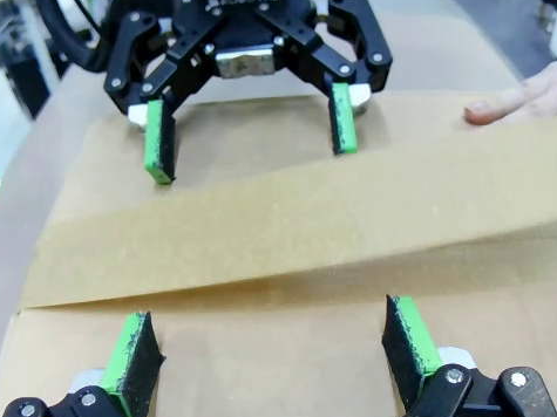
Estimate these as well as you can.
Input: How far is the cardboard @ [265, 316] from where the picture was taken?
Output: 0.152 m
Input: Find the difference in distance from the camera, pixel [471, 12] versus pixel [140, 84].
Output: 2.405 m
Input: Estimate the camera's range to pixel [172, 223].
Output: 0.183 m
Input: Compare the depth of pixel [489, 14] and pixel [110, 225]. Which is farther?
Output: Pixel [489, 14]
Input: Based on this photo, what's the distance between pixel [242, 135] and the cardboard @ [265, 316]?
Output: 0.115 m
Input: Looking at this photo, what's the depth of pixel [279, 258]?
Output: 0.163 m
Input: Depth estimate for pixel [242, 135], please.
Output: 0.233 m
